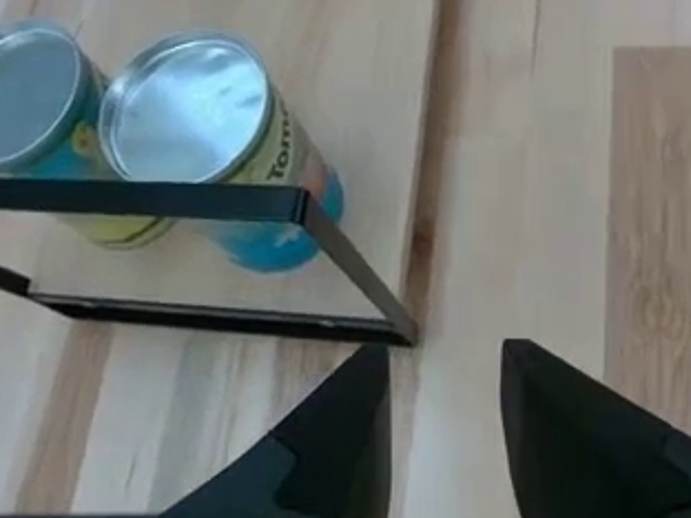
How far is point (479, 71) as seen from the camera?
0.408m

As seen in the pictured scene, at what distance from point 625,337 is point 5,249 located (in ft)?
1.197

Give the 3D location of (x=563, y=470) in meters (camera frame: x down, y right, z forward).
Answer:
(0.023, 0.024, 0.079)

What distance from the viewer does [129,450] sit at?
38.7 centimetres

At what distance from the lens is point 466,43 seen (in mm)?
416

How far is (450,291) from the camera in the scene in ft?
1.213

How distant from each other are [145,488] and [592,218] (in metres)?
0.270

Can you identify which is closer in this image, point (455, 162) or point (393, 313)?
point (393, 313)

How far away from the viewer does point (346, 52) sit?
38.1 cm

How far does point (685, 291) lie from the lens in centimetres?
33.9

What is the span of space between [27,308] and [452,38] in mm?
298

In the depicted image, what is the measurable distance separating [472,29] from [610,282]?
0.171 m

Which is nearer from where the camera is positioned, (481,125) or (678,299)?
(678,299)

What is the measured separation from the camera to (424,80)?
0.364m

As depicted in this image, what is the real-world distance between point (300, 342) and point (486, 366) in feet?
0.322

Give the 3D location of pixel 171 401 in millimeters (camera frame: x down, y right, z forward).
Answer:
(76, -93, 390)

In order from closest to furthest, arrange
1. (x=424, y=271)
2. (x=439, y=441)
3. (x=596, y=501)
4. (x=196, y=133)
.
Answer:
(x=596, y=501) < (x=196, y=133) < (x=439, y=441) < (x=424, y=271)

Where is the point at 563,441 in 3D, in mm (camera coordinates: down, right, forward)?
(20, 24, 78)

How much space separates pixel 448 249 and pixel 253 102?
151 millimetres

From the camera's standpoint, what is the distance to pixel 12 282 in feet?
1.230

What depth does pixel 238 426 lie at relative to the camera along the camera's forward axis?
37.5cm

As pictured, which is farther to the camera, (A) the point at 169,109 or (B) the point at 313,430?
(A) the point at 169,109

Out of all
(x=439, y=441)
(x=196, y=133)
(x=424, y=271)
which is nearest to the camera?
(x=196, y=133)
